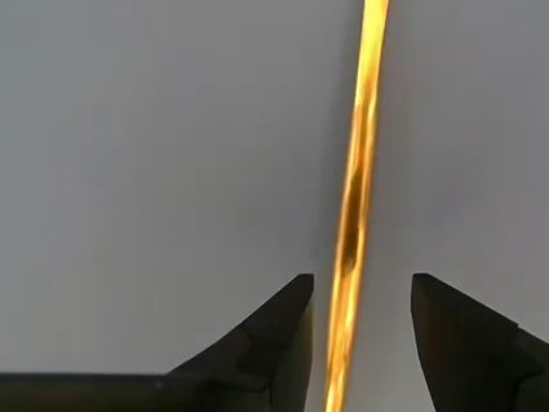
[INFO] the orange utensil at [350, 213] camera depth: 0.125 metres
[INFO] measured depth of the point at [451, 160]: 0.117 metres
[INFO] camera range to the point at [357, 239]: 0.126 metres
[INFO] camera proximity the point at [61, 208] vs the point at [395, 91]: the point at [395, 91]
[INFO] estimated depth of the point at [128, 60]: 0.121 metres
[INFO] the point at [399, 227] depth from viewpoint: 0.124 metres
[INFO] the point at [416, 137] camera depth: 0.116 metres
